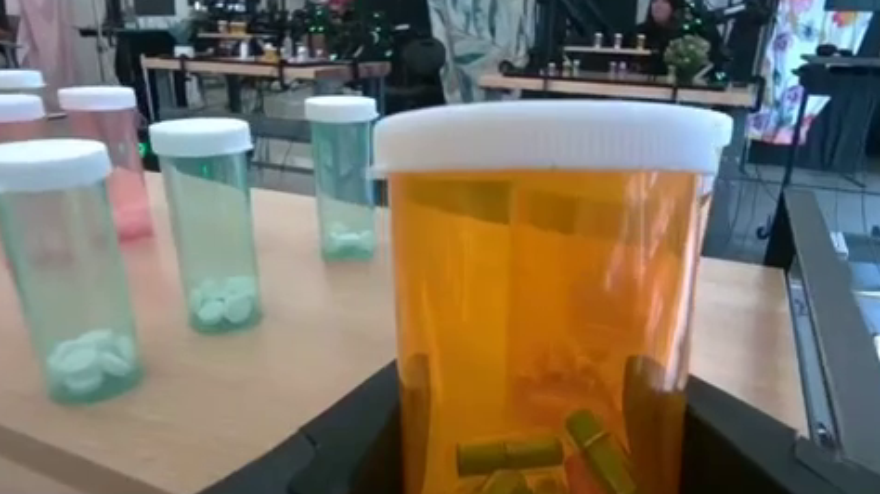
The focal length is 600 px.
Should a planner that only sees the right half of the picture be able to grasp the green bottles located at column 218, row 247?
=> no
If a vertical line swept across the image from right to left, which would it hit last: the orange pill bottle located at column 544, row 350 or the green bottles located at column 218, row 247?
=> the green bottles
